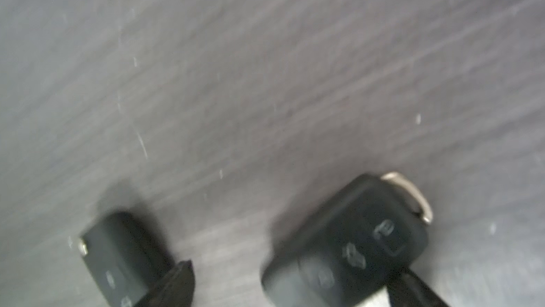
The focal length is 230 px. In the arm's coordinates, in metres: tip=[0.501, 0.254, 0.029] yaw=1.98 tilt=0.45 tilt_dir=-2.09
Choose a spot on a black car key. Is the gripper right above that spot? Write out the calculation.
Black car key: pixel (361, 239)
Spot straight below the gripper: (300, 271)
Error right in the picture ≈ 0.024 m
Error up in the picture ≈ 0.017 m
Picture right, in the arm's axes = (cos(yaw), sin(yaw)) = (cos(1.98), sin(1.98)) = (-0.398, 0.917)
Picture up, in the arm's axes = (-sin(yaw), cos(yaw)) = (-0.917, -0.398)
Move = error right × picture right + error up × picture up = 0.024 × (-0.398, 0.917) + 0.017 × (-0.917, -0.398) = (-0.025, 0.015) m
Target = tip + move = (0.501, 0.254) + (-0.025, 0.015) = (0.476, 0.269) m
Length of the move = √((-0.025)² + 0.015²) = 0.029 m
Lined up (within 0.02 m)? 0.029 ≥ 0.02, so no
